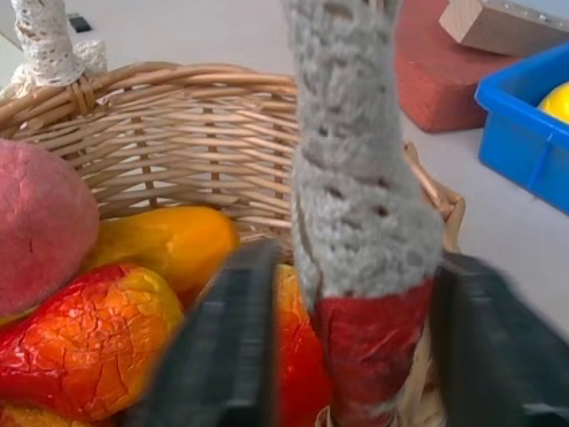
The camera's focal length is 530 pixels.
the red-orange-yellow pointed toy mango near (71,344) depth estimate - 158 mm
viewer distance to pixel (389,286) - 69 mm
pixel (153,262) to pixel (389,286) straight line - 155 mm
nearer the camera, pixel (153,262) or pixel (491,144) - pixel (153,262)
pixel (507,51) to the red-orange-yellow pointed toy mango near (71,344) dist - 398 mm
